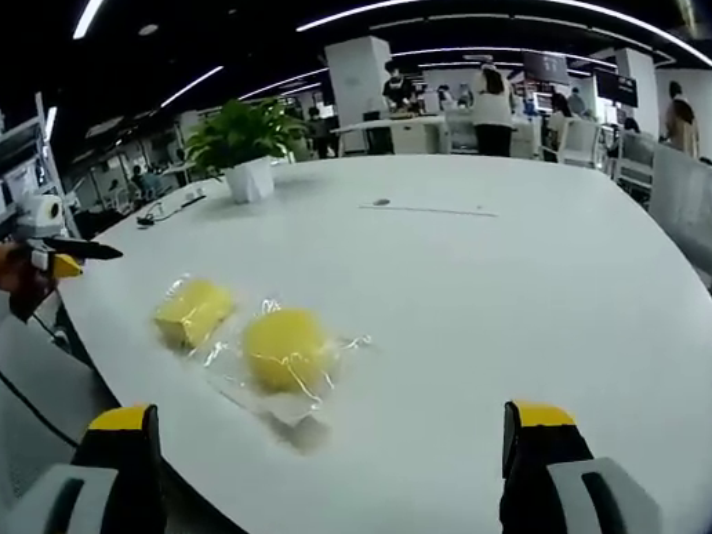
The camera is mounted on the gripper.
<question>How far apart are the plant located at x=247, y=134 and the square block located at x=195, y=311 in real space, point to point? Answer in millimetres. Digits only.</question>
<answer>609</answer>
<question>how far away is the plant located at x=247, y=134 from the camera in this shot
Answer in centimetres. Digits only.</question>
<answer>72</answer>
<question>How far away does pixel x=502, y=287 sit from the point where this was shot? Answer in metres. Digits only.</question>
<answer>0.32</answer>
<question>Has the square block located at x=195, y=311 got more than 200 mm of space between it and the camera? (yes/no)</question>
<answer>Yes</answer>
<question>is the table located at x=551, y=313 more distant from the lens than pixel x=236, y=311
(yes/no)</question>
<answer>No</answer>
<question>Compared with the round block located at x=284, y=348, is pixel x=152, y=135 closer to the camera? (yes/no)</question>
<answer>No</answer>
